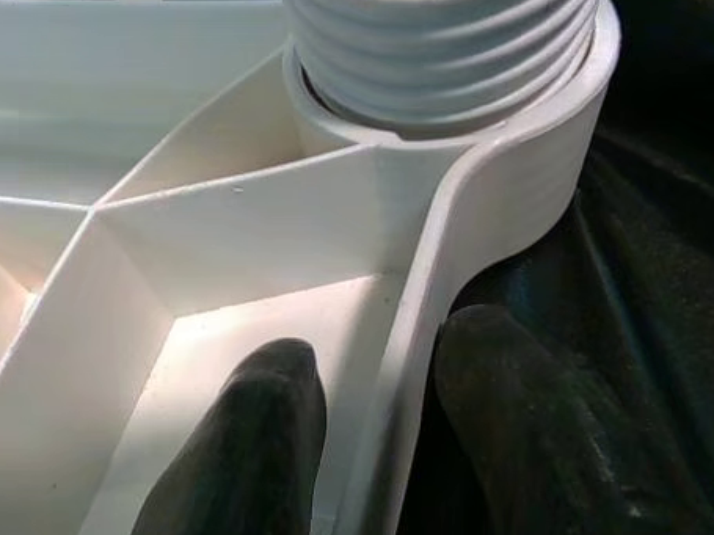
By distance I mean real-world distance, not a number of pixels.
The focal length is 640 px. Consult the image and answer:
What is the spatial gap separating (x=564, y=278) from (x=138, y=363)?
90mm

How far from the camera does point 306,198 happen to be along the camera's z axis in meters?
0.116

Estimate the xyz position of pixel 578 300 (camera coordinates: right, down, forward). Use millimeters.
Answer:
(41, 6, 120)

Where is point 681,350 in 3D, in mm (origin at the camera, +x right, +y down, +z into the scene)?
(56, 14, 111)

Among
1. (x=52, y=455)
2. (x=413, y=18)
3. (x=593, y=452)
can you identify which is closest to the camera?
(x=593, y=452)

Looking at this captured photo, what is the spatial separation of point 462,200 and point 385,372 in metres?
0.033

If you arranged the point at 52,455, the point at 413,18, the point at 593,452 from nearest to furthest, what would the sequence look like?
the point at 593,452 → the point at 413,18 → the point at 52,455

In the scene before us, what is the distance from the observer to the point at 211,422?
73 millimetres

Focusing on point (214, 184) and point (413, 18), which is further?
point (214, 184)

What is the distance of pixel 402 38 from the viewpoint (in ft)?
0.281

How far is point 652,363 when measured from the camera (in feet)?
0.363

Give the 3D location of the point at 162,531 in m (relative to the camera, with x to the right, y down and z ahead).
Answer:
(-0.019, 0.025, 0.060)

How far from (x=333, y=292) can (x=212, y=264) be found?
0.026 m

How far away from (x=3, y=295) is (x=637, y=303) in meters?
0.133

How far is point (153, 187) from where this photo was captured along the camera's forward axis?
0.135 metres

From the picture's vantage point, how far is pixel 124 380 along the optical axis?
0.132 m

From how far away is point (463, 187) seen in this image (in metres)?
0.097

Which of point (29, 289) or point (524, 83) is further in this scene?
point (29, 289)

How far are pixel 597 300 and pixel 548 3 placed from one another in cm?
5.7

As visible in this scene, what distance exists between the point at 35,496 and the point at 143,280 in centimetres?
4.8

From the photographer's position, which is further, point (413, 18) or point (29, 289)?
point (29, 289)

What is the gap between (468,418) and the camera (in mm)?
82

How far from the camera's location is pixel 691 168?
131mm
